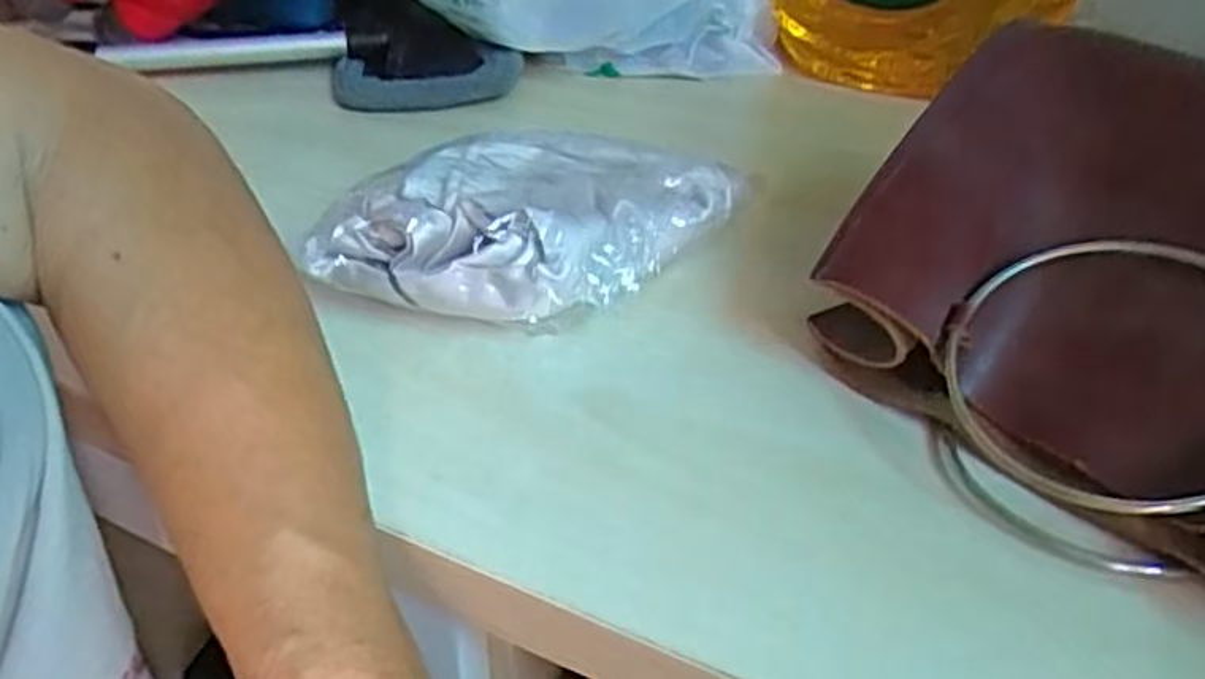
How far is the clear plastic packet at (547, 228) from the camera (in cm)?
40.5
